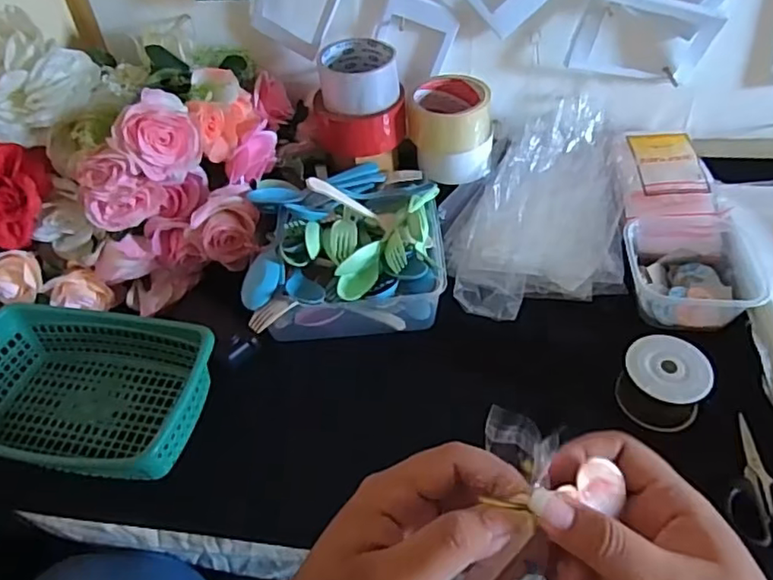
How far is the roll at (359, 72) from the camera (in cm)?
66.7
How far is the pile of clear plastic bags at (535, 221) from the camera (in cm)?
66.3
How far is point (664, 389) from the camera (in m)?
0.49
